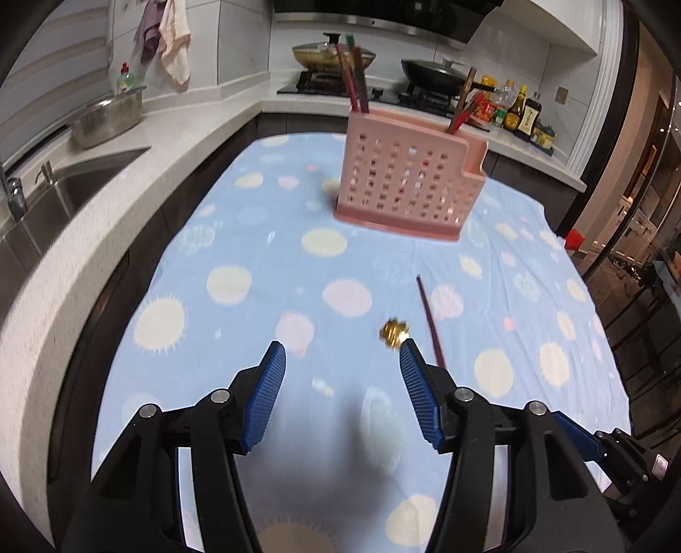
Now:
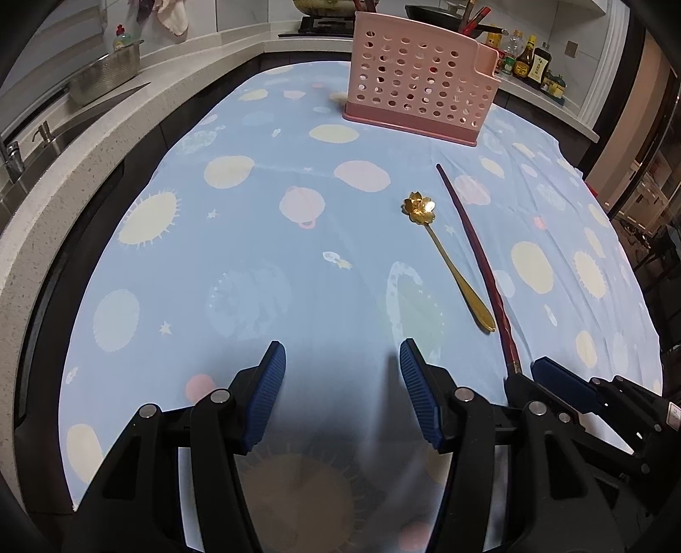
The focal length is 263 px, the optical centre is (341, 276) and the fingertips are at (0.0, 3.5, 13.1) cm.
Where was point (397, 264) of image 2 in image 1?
[371, 389]
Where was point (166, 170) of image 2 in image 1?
[171, 271]
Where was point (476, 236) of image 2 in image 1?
[443, 354]
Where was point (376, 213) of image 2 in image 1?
[357, 341]
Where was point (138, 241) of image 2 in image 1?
[153, 346]
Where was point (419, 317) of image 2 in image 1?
[385, 431]
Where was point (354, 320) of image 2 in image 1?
[335, 434]
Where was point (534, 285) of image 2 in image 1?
[493, 390]
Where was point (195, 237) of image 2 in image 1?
[204, 355]
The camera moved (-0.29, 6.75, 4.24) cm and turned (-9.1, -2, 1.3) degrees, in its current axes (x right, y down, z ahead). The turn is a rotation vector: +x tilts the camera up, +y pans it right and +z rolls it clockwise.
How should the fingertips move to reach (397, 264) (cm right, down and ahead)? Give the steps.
Match in image 1: (371, 389)
Lens distortion: too large to triangulate
Estimated depth ≈ 17.0 cm
Right of the camera = (x − centre x) × depth / focal length = (397 − 341) × 17.0 / 263 = 3.6 cm
Down from the camera = (y − centre y) × depth / focal length = (264 − 276) × 17.0 / 263 = -0.8 cm
Offset = (right, down, depth) − fingertips = (3.6, -0.8, 17.0) − (0.0, 3.5, 13.1) = (3.6, -4.3, 3.9) cm
Between the fingers? no
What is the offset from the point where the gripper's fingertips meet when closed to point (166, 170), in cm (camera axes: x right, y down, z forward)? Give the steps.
Match in image 1: (171, 271)
Lens distortion: too large to triangulate
Estimated depth ≈ 21.2 cm
Right of the camera ≈ -18.1 cm
Down from the camera ≈ -11.0 cm
Offset = (right, down, depth) − fingertips = (-18.1, -11.0, 21.2) − (0.0, 3.5, 13.1) = (-18.1, -14.5, 8.1) cm
Between the fingers? no
